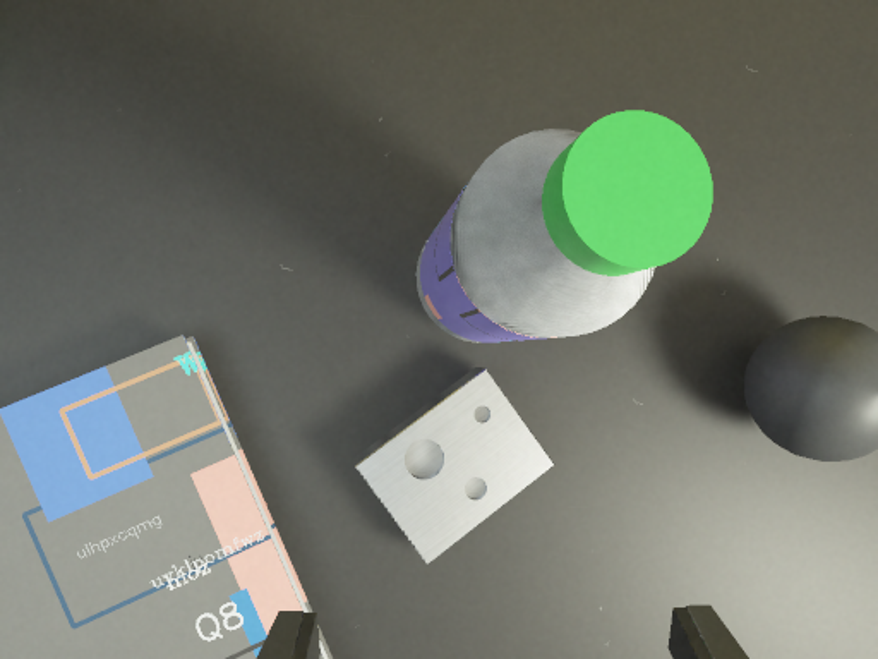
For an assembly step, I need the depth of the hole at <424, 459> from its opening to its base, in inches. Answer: 0.2
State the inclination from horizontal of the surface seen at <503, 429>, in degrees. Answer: 0
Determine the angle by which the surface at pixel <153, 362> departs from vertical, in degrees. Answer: 90
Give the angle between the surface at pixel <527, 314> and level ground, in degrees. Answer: 65
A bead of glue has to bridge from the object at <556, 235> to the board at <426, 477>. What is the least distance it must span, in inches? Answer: 0.4
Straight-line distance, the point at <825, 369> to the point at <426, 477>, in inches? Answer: 5.9
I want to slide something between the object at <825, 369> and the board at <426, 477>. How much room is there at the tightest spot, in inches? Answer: 3.2
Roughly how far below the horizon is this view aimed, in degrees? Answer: 82
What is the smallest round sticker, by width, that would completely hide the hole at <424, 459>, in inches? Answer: 0.6
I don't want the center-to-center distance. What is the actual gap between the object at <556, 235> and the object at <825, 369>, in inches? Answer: 3.3
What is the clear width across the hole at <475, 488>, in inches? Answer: 0.3
